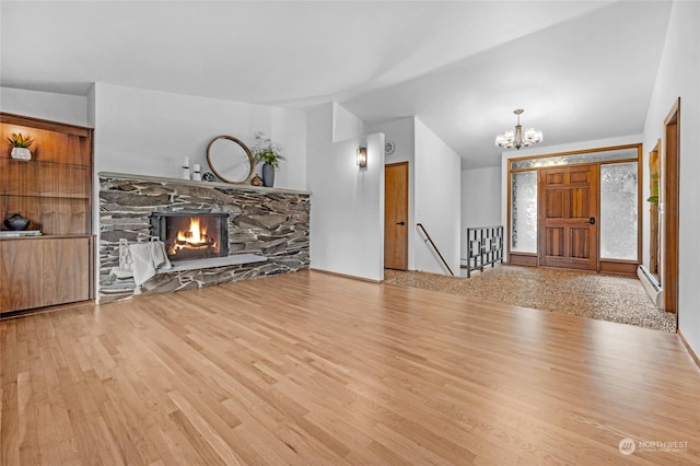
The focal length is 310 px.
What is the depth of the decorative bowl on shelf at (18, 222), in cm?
332.2
